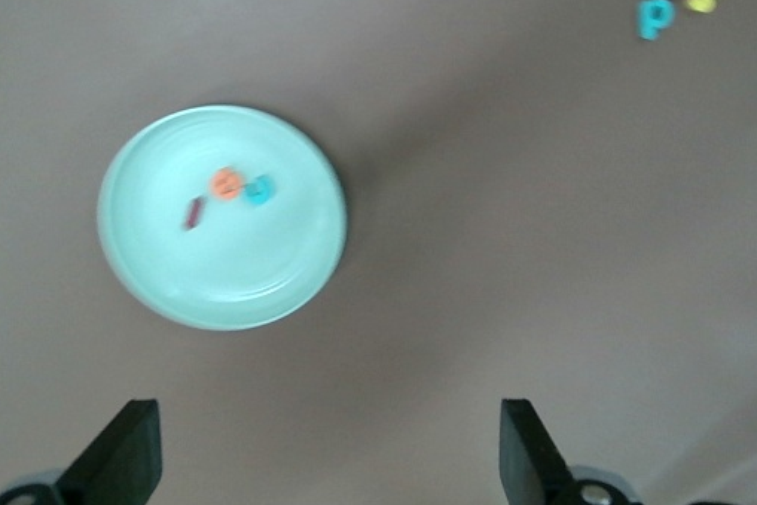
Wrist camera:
**how wide would u say the green plate is
Reply in plain English.**
The estimated width of the green plate is 20.1 cm.

